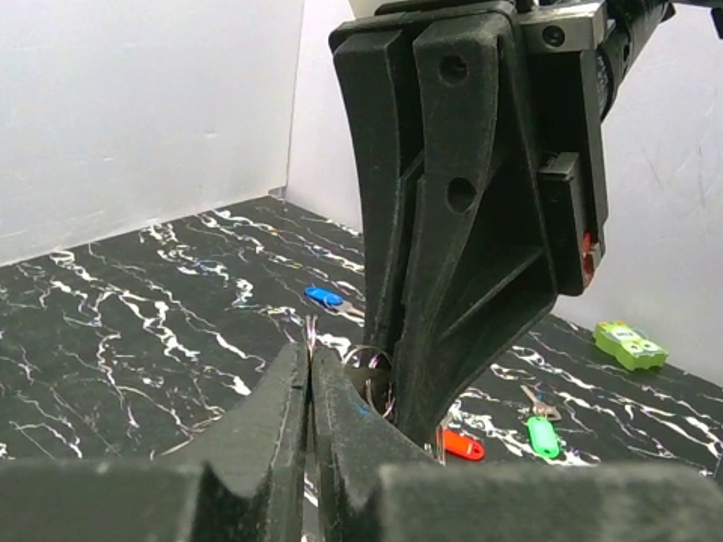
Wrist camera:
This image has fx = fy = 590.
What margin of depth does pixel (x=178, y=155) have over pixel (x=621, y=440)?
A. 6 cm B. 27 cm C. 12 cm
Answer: B.
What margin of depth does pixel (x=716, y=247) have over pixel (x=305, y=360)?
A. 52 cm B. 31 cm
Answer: A.
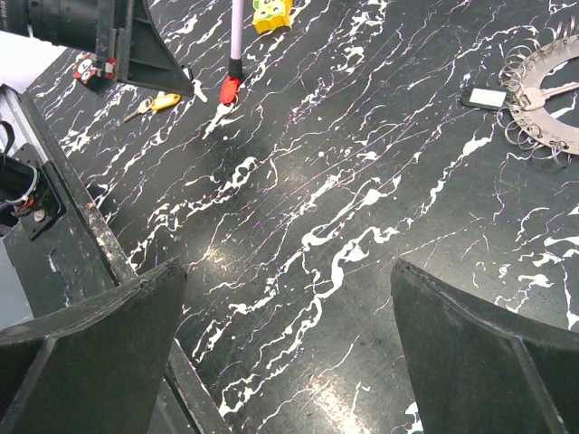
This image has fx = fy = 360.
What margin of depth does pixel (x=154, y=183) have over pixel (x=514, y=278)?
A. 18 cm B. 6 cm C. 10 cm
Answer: A.
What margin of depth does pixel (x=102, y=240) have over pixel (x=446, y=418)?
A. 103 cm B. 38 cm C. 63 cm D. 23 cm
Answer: B.
